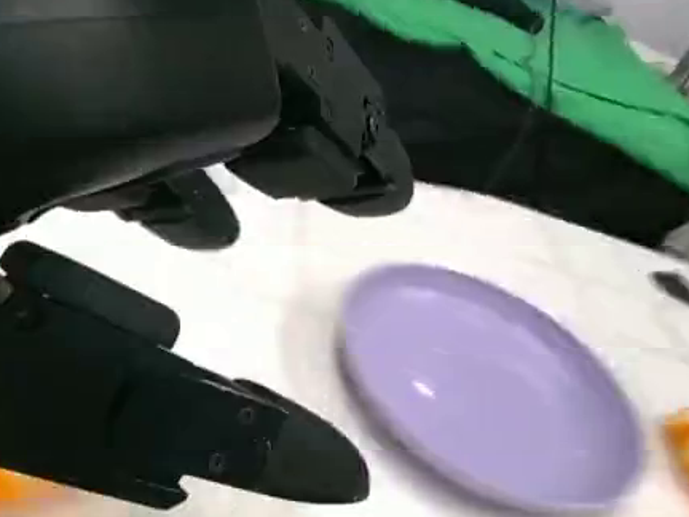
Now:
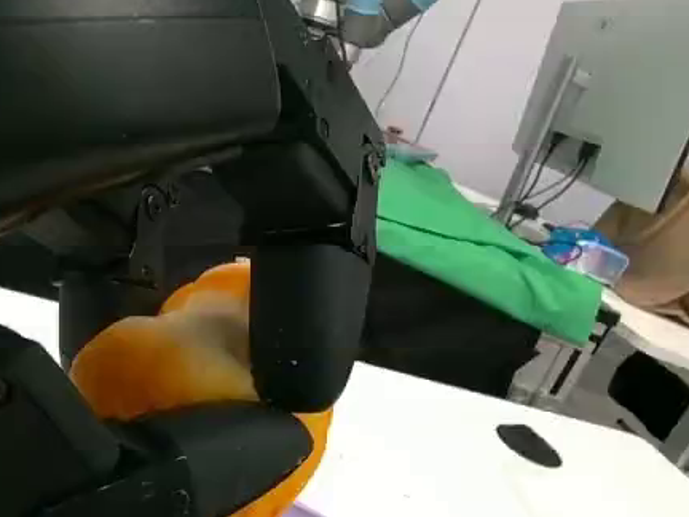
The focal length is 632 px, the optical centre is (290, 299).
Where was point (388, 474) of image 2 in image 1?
[567, 296]
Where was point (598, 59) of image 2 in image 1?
out of view
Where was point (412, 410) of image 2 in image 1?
[583, 254]
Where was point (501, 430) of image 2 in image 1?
[654, 275]
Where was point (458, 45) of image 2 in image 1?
out of view
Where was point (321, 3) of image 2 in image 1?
out of view
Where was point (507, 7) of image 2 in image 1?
out of view
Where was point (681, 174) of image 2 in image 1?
out of view
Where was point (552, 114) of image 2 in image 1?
out of view
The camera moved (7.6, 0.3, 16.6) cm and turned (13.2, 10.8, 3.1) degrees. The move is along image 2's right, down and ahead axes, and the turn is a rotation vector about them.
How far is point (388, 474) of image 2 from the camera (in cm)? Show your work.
In image 1: (567, 296)
Lens distortion: small
Corrected for the turn = (567, 296) rotated by (-13.2, -10.8, -3.1) degrees = (442, 429)
Parallax in x = 442 - 388 = 54 px
Pixels from centre = 442 - 290 = 152 px
Depth = (focal length * move right - pixels from centre * move ahead) / parallax = (632 * 7.6 - 152 * 16.6) / 54 = (4803.2 - 2523.2) / 54 = 2280 / 54 = 42.2 cm
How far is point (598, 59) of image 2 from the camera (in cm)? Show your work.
In image 1: out of view, so can't triangulate
Depth by eye ~ 120.4 cm
